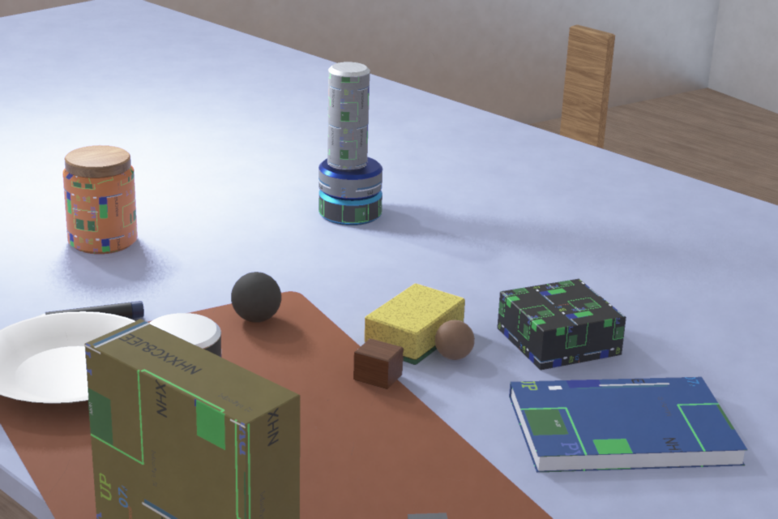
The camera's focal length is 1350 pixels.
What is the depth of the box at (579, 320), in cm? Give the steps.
True span: about 13.4 cm
Endpoints: (503, 333), (622, 313)
Span in the image = sqrt((622 - 503)^2 + (333 - 313)^2) = 121 px
Depth = focal length * true span / span in the image = 1350 * 13.4 / 121 = 149.5 cm
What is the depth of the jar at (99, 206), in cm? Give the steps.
True span: about 13.4 cm
Endpoints: (96, 145), (103, 253)
Span in the image = sqrt((103 - 96)^2 + (253 - 145)^2) = 108 px
Depth = focal length * true span / span in the image = 1350 * 13.4 / 108 = 167.5 cm
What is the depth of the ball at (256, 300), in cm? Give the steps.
True span: about 5.6 cm
Endpoints: (256, 272), (256, 322)
Span in the image = 322 - 272 = 50 px
Depth = focal length * true span / span in the image = 1350 * 5.6 / 50 = 151.2 cm
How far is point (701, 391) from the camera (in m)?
1.375
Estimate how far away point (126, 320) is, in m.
1.460
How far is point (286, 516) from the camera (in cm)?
102.3
